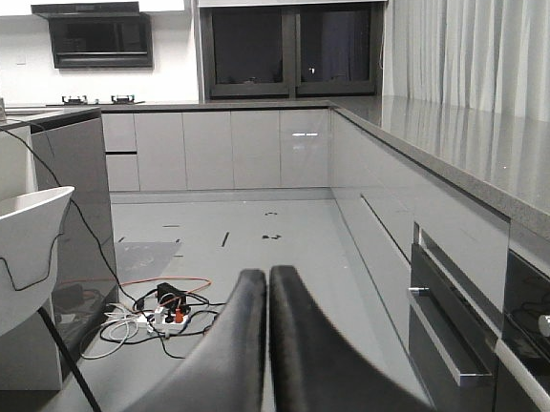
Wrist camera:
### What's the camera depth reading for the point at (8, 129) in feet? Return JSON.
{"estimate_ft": 4.4}

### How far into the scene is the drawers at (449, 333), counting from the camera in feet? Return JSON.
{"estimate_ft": 4.0}

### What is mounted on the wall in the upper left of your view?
A range hood

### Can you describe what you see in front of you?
I see a kitchen with pale cabinets and grey countertops, a tangle of cables on the floor, a dark window at the back and a white chair-like object on the left.

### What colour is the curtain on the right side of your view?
White

